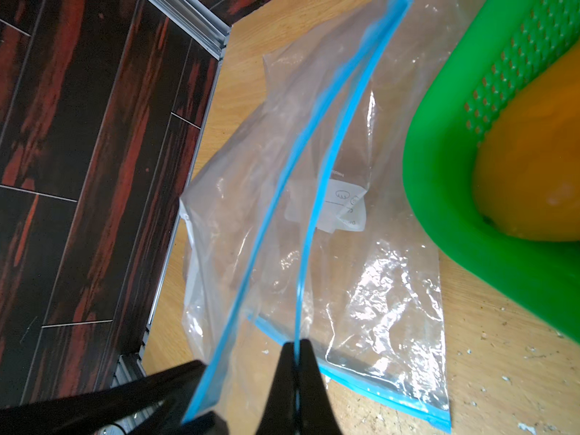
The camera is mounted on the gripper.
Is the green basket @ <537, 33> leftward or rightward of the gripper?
Compared with the jaws, the green basket @ <537, 33> is off to the right.
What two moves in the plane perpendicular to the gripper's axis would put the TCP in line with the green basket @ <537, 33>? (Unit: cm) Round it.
Aligning the claw with the green basket @ <537, 33> in the gripper's frame takes 14 cm to the right and 11 cm up.
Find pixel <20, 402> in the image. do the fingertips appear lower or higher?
In the image, the fingertips appear higher than pixel <20, 402>.
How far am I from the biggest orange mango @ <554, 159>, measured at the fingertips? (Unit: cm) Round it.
Measured at the fingertips, my distance to the biggest orange mango @ <554, 159> is 15 cm.
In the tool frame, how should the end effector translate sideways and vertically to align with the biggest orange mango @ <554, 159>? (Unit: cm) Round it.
The in-plane displacement from the gripper axis to the biggest orange mango @ <554, 159> amounts to 13 cm to the right and 6 cm up.
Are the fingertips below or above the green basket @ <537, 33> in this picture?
In the picture, the fingertips are below the green basket @ <537, 33>.
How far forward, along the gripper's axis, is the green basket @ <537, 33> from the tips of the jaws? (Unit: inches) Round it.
Depth-wise, along the approach, the green basket @ <537, 33> lies in front of the fingers by 4 in.
